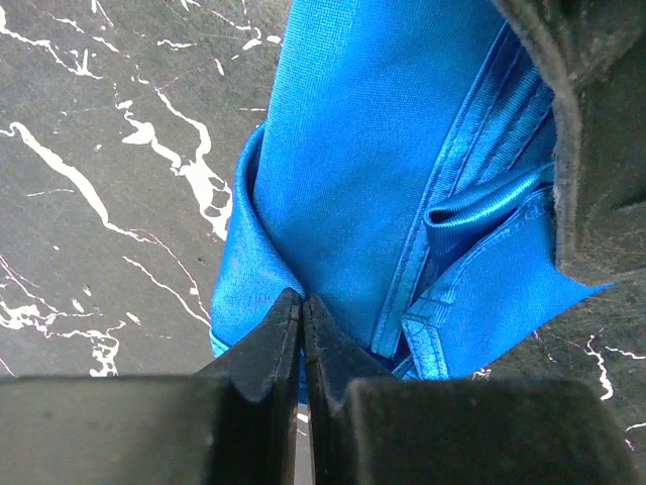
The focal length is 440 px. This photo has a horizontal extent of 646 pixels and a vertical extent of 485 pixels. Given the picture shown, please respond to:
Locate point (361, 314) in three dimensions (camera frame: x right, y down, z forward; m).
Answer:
(0.013, 0.024, 0.144)

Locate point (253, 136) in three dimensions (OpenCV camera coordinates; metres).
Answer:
(-0.021, -0.032, 0.133)

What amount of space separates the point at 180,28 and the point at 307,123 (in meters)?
0.051

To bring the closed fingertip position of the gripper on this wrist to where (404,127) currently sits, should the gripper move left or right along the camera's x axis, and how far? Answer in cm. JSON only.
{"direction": "right", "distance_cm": 3.0}

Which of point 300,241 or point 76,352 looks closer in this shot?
point 300,241

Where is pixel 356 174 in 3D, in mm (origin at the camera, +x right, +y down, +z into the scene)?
(10, -20, 130)

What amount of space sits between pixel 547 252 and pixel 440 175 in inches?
1.43

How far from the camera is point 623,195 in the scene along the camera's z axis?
94 millimetres

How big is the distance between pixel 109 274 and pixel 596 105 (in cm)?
17.8

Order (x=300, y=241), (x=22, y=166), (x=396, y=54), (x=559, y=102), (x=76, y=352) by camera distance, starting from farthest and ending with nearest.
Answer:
(x=76, y=352) → (x=22, y=166) → (x=300, y=241) → (x=396, y=54) → (x=559, y=102)

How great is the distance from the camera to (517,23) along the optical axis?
2.39 inches

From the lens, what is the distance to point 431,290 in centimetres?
12.2

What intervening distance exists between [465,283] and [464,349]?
0.067 feet

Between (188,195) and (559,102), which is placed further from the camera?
(188,195)

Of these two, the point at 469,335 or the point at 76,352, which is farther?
the point at 76,352

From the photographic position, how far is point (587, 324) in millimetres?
149

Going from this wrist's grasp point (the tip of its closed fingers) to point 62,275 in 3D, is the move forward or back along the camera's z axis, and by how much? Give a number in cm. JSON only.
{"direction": "forward", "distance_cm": 3.9}

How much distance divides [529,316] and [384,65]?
83 millimetres

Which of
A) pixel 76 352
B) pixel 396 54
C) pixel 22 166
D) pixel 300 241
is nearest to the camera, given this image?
pixel 396 54

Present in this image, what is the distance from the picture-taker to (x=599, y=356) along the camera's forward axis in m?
0.154

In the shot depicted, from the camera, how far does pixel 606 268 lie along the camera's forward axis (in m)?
0.116

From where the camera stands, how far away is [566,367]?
158 mm

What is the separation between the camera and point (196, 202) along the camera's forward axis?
0.158m

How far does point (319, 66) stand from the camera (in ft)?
0.379

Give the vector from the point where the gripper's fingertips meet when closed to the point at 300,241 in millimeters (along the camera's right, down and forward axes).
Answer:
(0, -19, -10)

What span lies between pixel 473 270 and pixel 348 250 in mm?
39

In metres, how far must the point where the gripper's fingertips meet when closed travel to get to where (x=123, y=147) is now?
0.083
